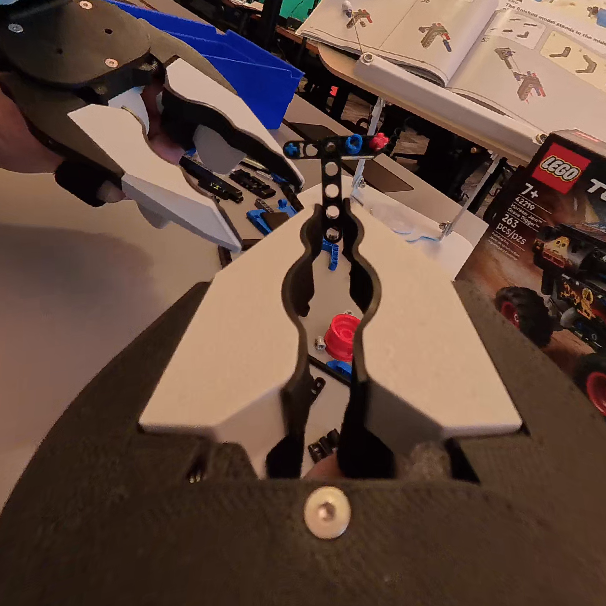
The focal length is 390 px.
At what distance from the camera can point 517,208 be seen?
0.301m

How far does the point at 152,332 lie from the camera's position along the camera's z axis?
3.33 inches

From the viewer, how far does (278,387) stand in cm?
7.3

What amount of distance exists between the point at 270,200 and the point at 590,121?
1.121 feet

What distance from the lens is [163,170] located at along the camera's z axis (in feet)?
0.626

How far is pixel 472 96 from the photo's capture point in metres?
0.339

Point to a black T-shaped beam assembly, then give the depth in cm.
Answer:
[330, 177], 13.7 cm

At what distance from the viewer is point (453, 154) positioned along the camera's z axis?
2.163 m

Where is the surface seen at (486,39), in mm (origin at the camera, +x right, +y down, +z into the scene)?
(193, -277, 348)

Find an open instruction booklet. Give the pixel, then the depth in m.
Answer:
(445, 32), 0.343 m

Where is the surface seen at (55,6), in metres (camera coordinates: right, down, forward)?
(-0.129, -0.159, 0.192)

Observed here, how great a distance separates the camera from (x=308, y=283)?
105 mm

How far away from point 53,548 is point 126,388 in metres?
0.023

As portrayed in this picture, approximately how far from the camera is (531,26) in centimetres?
34.2
